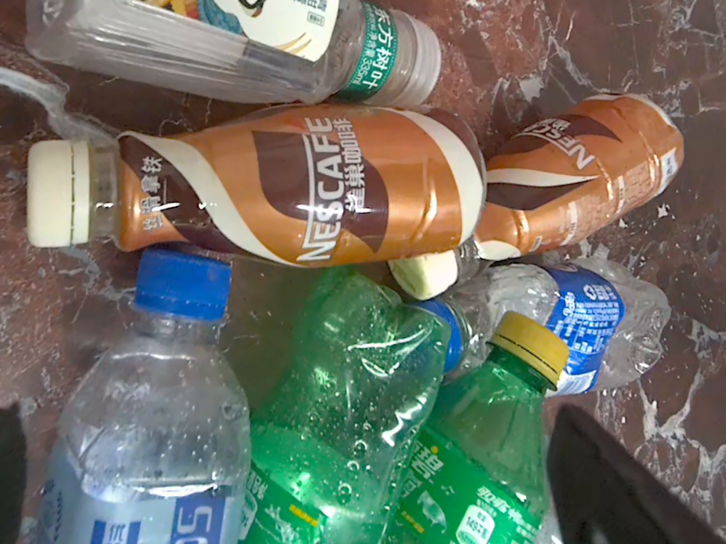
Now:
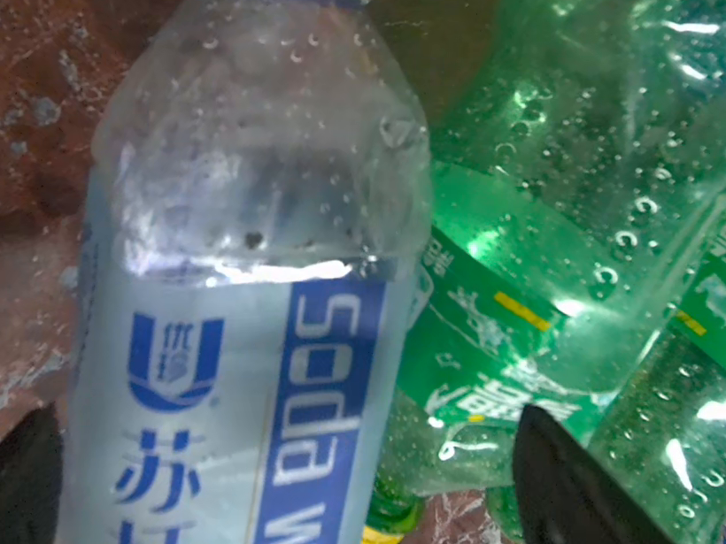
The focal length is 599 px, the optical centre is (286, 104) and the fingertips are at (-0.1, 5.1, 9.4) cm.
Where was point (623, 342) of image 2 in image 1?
[361, 532]
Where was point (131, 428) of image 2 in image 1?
out of view
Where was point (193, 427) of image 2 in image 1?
out of view
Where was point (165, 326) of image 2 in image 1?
[110, 526]
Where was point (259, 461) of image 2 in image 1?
out of view
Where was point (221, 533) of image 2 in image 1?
out of view
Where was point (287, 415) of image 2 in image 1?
out of view
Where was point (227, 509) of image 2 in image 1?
out of view
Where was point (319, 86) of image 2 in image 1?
[192, 388]
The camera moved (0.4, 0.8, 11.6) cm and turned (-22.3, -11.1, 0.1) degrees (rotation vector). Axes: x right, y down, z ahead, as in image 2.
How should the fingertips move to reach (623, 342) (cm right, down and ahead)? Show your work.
In image 1: (361, 532)
Lens distortion: small
Without the rotation = (361, 532) rotated by (22.3, 11.1, -0.1) degrees = (462, 254)
Disparity in x = 462 - 623 = -161 px
Pixels from centre = 462 - 286 = 176 px
Depth = (focal length · move right - pixels from centre · move ahead) / disparity = (599 · 0.4 - 176 · 11.6) / (-161) = (239.6 - 2041.6) / (-161) = -1802 / (-161) = 11.2 cm
Right of the camera ≈ 6.3 cm
Down from the camera ≈ 4.2 cm
From the fingertips = (right, down, depth) - fingertips = (6.3, 4.2, 11.2) - (-0.1, 5.1, 9.4) = (6.4, -0.9, 1.8) cm
Between the fingers? no
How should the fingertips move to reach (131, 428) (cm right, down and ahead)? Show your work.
In image 1: out of view, so can't triangulate
Depth ≈ 8.7 cm
Right of the camera ≈ -2.2 cm
Down from the camera ≈ 4.4 cm
From the fingertips = (right, down, depth) - fingertips = (-2.2, 4.4, 8.7) - (-0.1, 5.1, 9.4) = (-2.1, -0.7, -0.7) cm
Between the fingers? maybe
